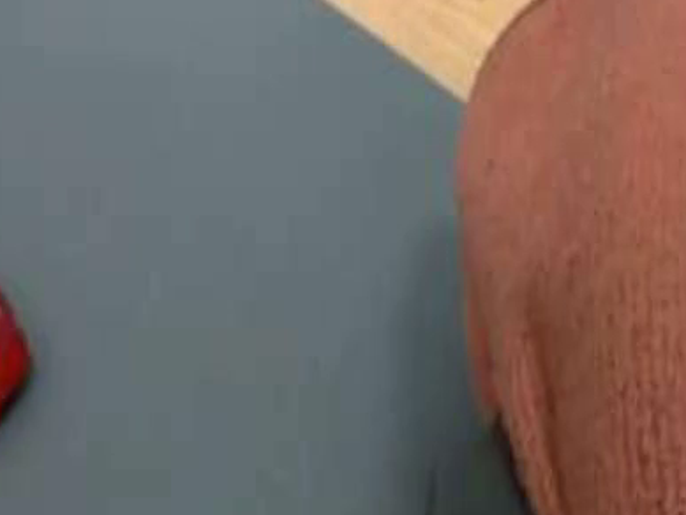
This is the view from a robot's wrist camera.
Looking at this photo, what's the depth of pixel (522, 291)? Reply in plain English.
Estimated at 11.6 cm.
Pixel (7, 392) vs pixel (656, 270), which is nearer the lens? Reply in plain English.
Pixel (656, 270) sits closer.
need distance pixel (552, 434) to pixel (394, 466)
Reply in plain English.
My estimate is 8.2 cm.
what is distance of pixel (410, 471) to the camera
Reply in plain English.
It's roughly 18.0 cm from the lens.
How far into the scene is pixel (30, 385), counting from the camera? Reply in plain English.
Roughly 19.4 cm.
